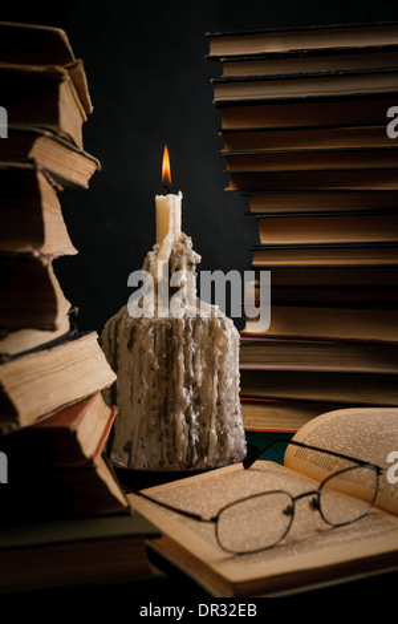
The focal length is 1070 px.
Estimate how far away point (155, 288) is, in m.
0.89
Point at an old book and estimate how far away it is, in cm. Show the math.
Position in the image: (304, 138)
Opposite edges: (223, 141), (388, 136)
Apparent span = sqrt((388 - 223)^2 + (141 - 136)^2) = 165 px
Actual span: about 16.1 cm
Distance = focal length * actual span / apparent span = 1070 * 16.1 / 165 = 104.4 cm
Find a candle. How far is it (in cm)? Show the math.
Position in the image: (173, 365)
Opposite edges: (165, 150), (178, 469)
Apparent span = sqrt((178 - 165)^2 + (469 - 150)^2) = 319 px
Actual span: about 25.9 cm
Distance = focal length * actual span / apparent span = 1070 * 25.9 / 319 = 86.9 cm
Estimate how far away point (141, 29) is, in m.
1.15
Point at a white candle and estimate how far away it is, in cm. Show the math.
Position in the image: (167, 217)
Opposite edges: (161, 243), (170, 193)
Apparent span = sqrt((170 - 161)^2 + (243 - 193)^2) = 51 px
Actual span: about 4.3 cm
Distance = focal length * actual span / apparent span = 1070 * 4.3 / 51 = 90.2 cm
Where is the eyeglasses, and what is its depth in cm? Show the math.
Position in the image: (280, 506)
Opposite edges: (134, 493), (378, 477)
Apparent span = sqrt((378 - 134)^2 + (493 - 477)^2) = 245 px
Actual span: about 17.4 cm
Distance = focal length * actual span / apparent span = 1070 * 17.4 / 245 = 76.0 cm
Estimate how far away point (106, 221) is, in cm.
116.2
